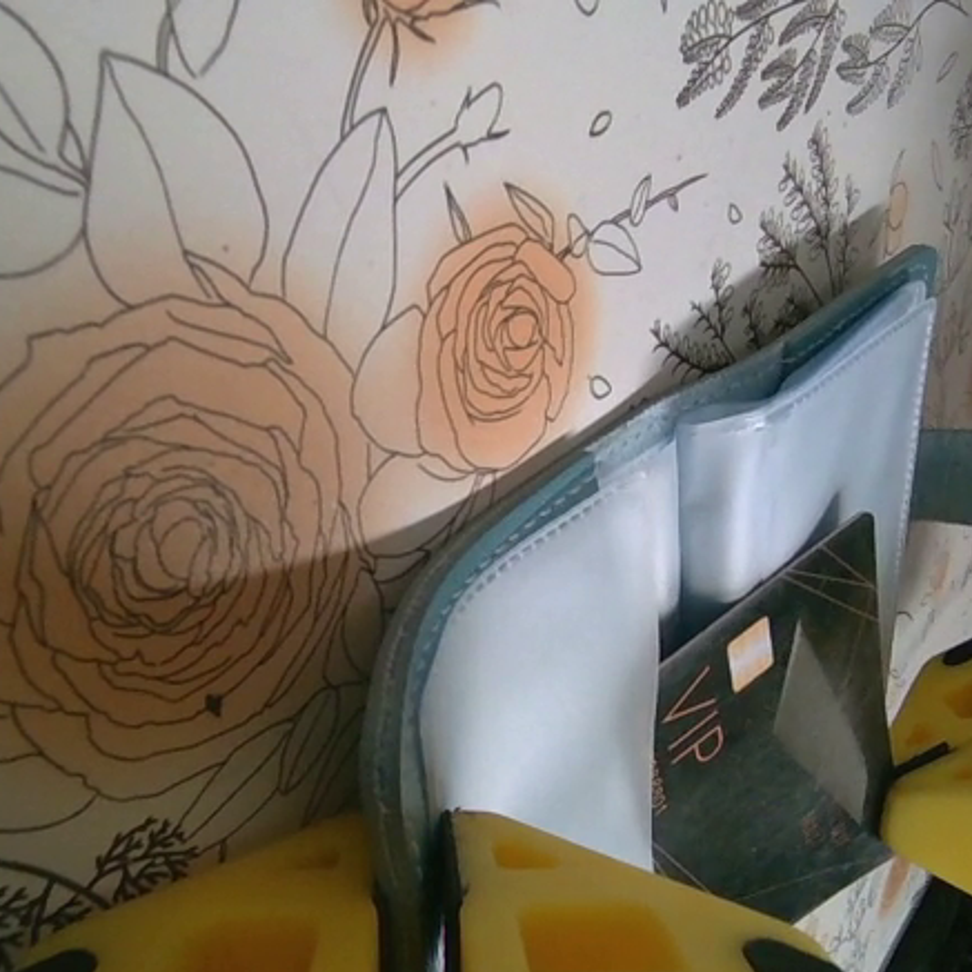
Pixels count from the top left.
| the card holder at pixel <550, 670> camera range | 0.104 meters |
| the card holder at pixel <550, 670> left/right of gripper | right |
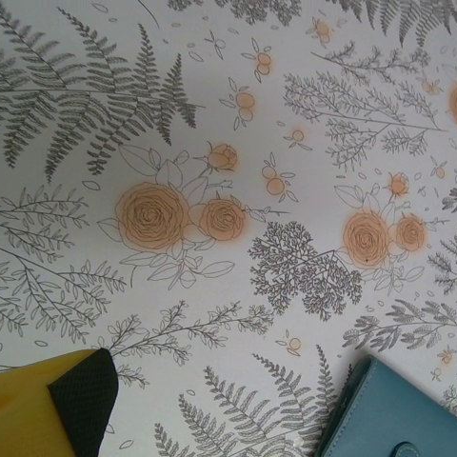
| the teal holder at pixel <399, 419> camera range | 0.236 meters |
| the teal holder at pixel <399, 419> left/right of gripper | right |
